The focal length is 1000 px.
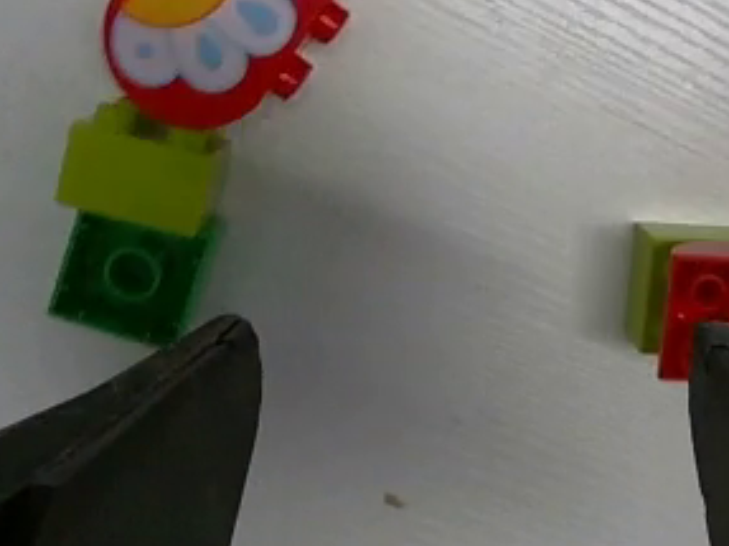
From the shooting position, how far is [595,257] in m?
0.268

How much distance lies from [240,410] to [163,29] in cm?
11.2

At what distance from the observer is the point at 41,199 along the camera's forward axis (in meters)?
0.268

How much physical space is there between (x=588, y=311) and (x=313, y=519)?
9.7cm

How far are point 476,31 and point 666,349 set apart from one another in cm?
9.4

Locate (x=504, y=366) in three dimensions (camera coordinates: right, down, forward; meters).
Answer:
(0.039, 0.026, 0.276)

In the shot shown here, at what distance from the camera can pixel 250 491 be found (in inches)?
11.28

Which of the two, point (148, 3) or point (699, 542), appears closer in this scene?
point (148, 3)

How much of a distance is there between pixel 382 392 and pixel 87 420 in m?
0.176

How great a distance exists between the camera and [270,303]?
273mm

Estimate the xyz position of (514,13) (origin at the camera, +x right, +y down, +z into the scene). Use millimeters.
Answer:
(39, -67, 252)

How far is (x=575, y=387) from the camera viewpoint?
277 mm

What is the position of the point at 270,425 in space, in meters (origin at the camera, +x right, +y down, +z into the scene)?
(-0.025, 0.042, 0.282)

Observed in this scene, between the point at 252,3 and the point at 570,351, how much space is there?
0.415ft

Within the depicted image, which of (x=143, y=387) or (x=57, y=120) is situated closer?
(x=143, y=387)

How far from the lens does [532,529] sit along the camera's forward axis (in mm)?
289

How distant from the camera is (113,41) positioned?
22.6 centimetres

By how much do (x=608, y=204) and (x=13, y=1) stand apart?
0.522 ft

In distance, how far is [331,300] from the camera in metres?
0.273

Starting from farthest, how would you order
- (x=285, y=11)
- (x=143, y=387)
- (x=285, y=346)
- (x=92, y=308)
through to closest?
(x=285, y=346), (x=92, y=308), (x=285, y=11), (x=143, y=387)

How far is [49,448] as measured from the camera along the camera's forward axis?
0.099 m

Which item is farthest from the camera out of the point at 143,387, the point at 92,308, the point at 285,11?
the point at 92,308
